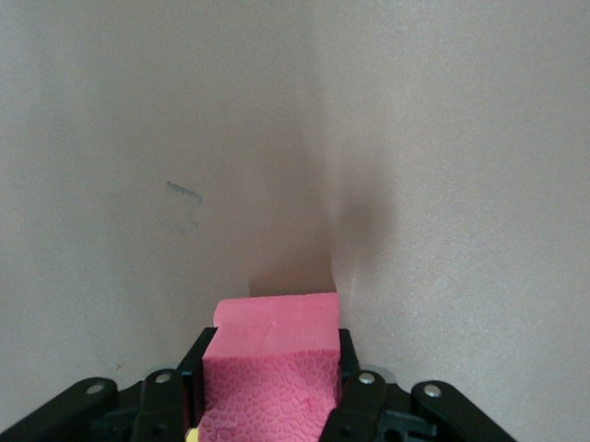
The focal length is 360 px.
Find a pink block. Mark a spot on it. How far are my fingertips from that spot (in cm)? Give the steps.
Where the fingertips would meet: at (275, 359), depth ~ 16.4 cm
Pink block: at (271, 358), depth ~ 12.8 cm
Forward = object depth - fingertip depth = 12.8 - 16.4 = -3.6 cm
Right of the fingertips ~ 0.1 cm
Down from the fingertips ~ -1.4 cm
Total distance = sqrt(forward**2 + right**2 + down**2) = sqrt((-3.6)**2 + 0.1**2 + (-1.4)**2) = 3.9 cm
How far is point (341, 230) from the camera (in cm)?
17.5
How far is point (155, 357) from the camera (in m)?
0.21
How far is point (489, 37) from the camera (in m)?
0.15
